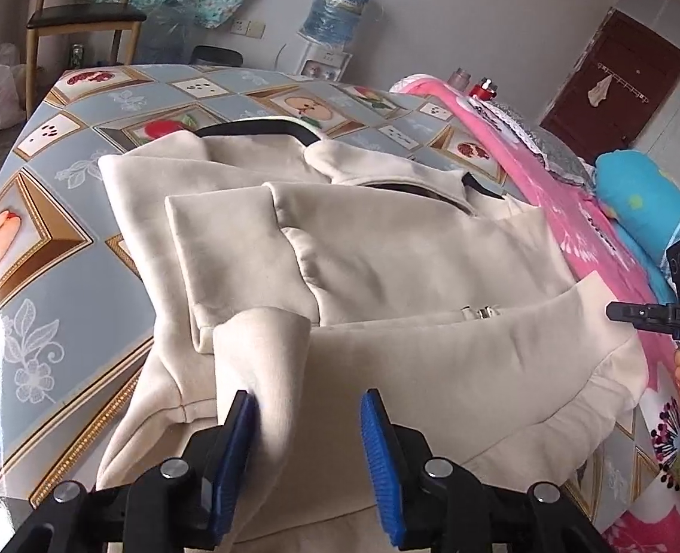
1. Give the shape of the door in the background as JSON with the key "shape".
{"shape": "rectangular"}
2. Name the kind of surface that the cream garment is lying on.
A table with a patterned covering
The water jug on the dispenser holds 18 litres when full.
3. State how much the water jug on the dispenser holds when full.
18 litres
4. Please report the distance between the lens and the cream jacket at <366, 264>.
about 26 centimeters
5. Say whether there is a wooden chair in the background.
Yes, there is.
